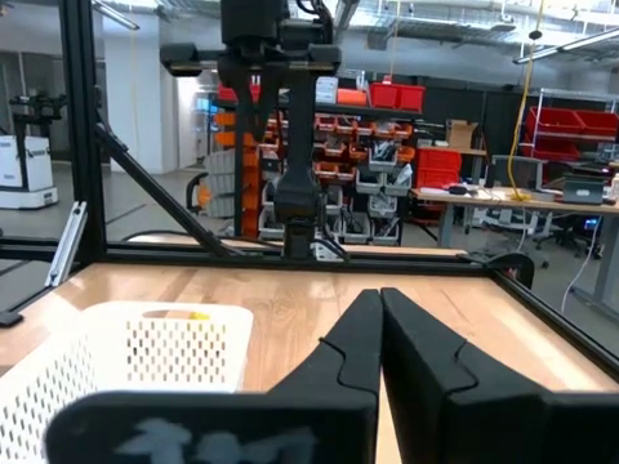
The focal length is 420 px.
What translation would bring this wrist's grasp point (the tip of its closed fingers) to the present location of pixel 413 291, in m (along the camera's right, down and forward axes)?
(0.153, 0.080, 0.569)

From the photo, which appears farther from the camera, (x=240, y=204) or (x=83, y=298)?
(x=240, y=204)

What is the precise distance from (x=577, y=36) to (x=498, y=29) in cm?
83.4

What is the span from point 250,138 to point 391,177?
0.901 m

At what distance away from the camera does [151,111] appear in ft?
16.063

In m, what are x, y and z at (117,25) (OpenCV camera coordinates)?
(-2.102, -2.281, 4.726)

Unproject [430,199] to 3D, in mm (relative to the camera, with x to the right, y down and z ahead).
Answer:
(647, -176, 2201)

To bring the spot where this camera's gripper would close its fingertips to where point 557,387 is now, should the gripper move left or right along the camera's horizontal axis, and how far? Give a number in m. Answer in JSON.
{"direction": "right", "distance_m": 0.249}

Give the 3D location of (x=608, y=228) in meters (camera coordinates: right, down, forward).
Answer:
(1.982, -0.022, 2.632)

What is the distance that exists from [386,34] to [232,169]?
2.857 m

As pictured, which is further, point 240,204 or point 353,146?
point 240,204

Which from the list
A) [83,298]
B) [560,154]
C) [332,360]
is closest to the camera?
[332,360]

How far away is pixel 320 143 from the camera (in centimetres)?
227.7

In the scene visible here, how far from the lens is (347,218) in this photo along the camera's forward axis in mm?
2375

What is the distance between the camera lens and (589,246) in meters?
3.273

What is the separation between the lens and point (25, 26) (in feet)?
14.154

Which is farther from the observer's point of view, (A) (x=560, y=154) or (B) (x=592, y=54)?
(B) (x=592, y=54)

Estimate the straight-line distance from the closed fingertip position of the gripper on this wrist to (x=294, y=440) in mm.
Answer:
76

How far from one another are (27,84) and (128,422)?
539.1 cm

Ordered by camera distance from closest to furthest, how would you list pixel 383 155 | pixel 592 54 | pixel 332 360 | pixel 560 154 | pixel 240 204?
pixel 332 360
pixel 383 155
pixel 240 204
pixel 560 154
pixel 592 54

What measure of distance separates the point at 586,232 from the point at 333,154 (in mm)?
2667

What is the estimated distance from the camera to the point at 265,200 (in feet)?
8.293

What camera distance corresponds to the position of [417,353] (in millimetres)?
69

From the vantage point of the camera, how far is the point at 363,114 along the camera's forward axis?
2164 millimetres

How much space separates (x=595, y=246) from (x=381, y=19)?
3111mm

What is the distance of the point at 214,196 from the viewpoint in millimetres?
2808

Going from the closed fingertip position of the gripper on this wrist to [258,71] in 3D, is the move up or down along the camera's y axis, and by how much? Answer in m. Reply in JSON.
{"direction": "up", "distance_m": 0.185}
